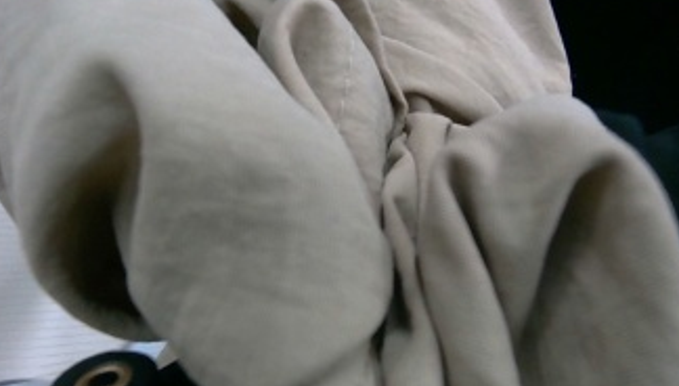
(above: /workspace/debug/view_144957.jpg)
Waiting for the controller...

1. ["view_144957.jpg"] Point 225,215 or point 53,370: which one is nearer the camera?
point 225,215
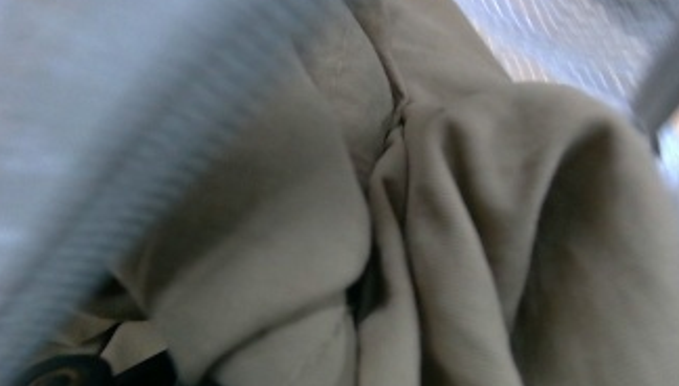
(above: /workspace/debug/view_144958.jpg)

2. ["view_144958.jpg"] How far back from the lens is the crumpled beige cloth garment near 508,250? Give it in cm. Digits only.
7.0
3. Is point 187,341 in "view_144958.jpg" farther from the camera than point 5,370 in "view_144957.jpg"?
No
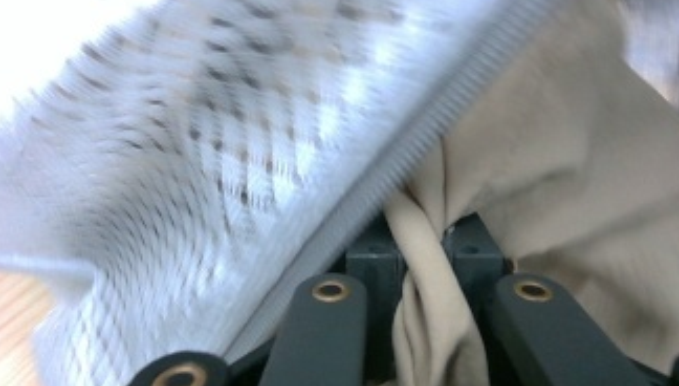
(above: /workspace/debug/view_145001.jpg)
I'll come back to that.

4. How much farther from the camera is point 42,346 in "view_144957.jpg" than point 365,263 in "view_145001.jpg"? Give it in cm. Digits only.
20.3
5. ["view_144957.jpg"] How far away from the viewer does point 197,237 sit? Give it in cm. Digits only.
6.5
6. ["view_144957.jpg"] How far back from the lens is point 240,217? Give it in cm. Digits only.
6.5
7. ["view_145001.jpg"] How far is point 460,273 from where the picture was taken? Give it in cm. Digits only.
7.3
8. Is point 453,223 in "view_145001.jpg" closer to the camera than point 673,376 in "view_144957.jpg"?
No
